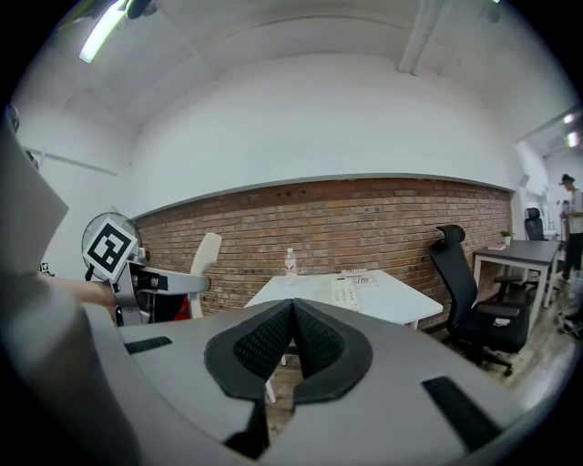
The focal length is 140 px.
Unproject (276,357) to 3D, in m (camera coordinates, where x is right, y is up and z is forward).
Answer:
(-0.012, -0.091, 0.079)

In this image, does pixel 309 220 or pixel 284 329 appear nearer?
pixel 284 329

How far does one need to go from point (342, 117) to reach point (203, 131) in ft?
3.982

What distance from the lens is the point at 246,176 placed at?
926 millimetres

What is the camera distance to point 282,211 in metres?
1.032

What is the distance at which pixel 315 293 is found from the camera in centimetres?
68.4

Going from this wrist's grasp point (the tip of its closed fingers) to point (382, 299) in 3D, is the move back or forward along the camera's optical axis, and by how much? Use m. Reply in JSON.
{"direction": "forward", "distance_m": 0.393}

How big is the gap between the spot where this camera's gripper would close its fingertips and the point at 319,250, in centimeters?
90.2

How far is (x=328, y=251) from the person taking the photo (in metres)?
0.972

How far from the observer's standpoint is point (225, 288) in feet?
3.630

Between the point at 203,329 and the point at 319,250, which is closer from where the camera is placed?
the point at 203,329

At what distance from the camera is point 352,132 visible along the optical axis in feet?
2.673

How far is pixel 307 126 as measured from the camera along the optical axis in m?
0.858

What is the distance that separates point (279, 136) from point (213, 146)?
578 millimetres

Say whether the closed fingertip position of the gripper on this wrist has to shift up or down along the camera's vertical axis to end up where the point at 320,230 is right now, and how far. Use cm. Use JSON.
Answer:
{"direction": "up", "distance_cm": 6.4}

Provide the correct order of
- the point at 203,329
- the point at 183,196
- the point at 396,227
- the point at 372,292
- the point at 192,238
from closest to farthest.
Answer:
the point at 203,329 < the point at 372,292 < the point at 396,227 < the point at 183,196 < the point at 192,238

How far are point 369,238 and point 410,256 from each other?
38.1cm

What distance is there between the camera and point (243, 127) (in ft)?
3.029

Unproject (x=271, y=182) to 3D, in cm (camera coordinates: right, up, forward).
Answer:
(-14.3, 34.7, 91.7)

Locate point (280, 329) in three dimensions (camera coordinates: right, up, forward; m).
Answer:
(-0.009, -0.070, 0.087)

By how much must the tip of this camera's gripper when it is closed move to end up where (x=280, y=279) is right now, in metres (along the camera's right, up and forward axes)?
(-0.080, -0.281, 0.827)

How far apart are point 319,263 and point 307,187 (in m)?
0.570

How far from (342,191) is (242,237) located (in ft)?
2.796

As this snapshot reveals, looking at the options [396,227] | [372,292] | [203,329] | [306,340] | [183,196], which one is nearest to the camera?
[203,329]

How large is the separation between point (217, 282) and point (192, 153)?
1218mm

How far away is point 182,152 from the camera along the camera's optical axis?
40.41 inches

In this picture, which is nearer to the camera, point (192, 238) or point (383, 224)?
point (383, 224)
